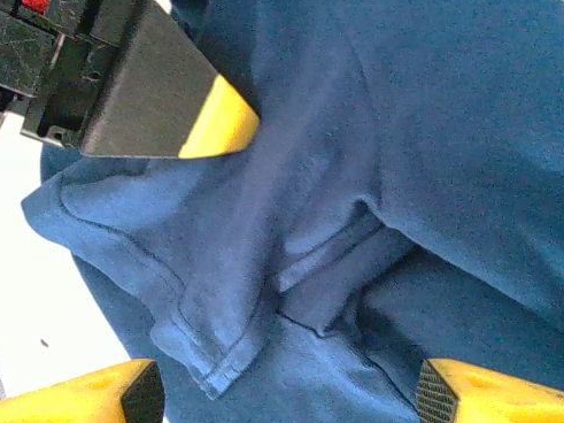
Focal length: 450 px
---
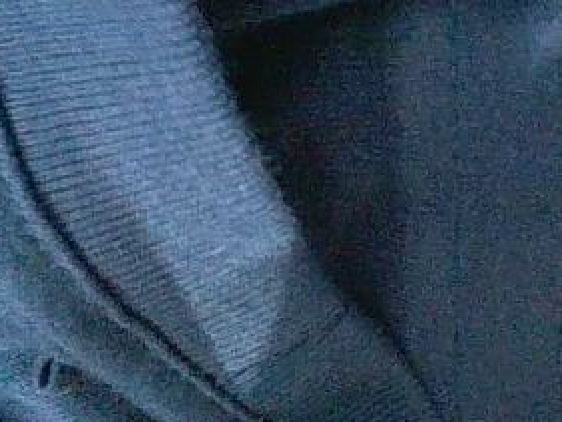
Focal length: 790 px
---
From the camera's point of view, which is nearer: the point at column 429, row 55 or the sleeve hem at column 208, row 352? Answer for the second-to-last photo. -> point at column 429, row 55
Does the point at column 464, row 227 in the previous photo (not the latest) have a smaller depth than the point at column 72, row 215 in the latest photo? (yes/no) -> No
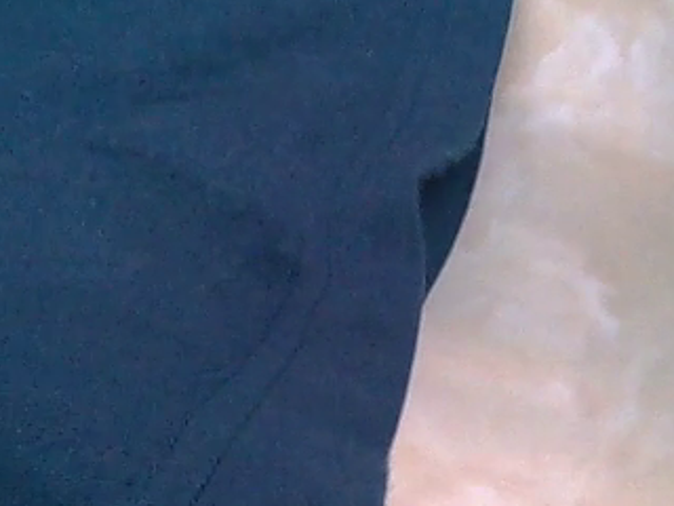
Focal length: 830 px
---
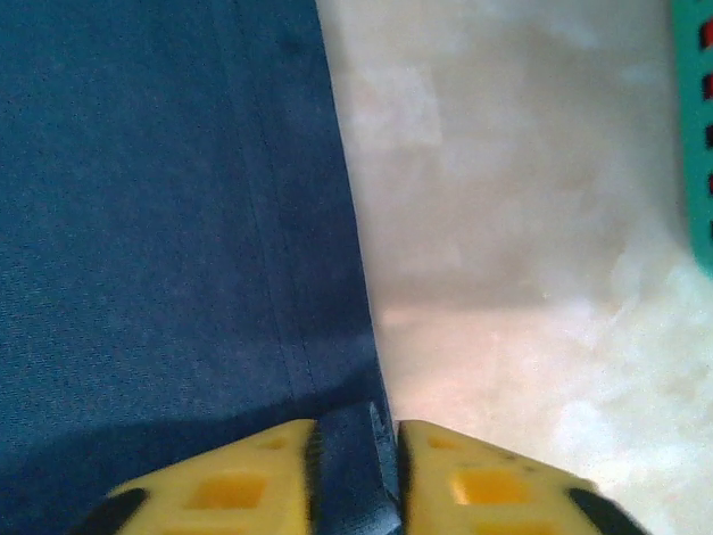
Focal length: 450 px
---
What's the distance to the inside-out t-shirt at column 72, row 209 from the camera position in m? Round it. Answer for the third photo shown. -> 0.22
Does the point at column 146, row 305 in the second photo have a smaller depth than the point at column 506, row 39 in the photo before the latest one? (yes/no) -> Yes
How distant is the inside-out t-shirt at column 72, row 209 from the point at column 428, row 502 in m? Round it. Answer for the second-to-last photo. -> 0.12
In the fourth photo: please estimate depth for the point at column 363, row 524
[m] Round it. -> 0.10
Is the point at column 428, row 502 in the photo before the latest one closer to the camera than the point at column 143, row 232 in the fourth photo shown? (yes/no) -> No
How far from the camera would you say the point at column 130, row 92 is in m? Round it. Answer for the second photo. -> 0.08
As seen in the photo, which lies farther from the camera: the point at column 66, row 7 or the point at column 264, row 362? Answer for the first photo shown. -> point at column 264, row 362
